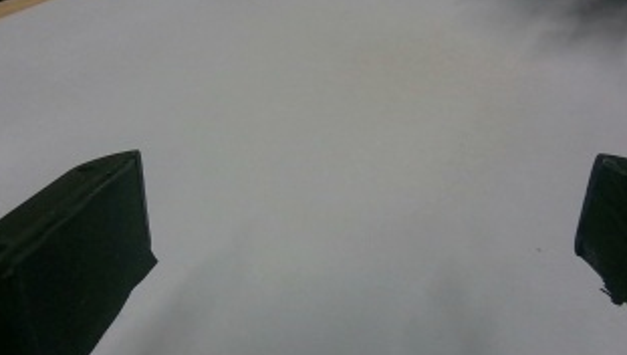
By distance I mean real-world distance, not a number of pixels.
straight-line distance point (349, 162) to point (61, 301): 17 cm
straight-line distance point (422, 130) to point (222, 259): 13 cm
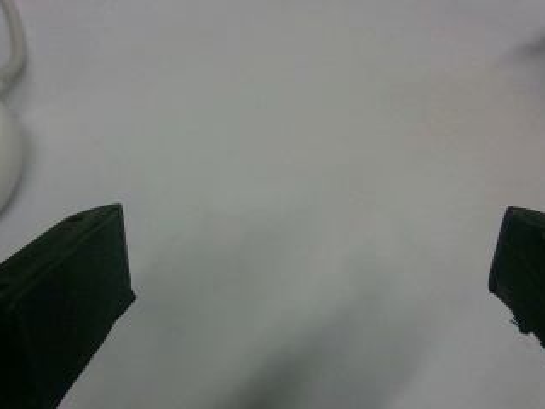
straight-line distance point (286, 241) to point (140, 375): 9 cm
straight-line distance point (349, 287) to point (26, 172): 18 cm
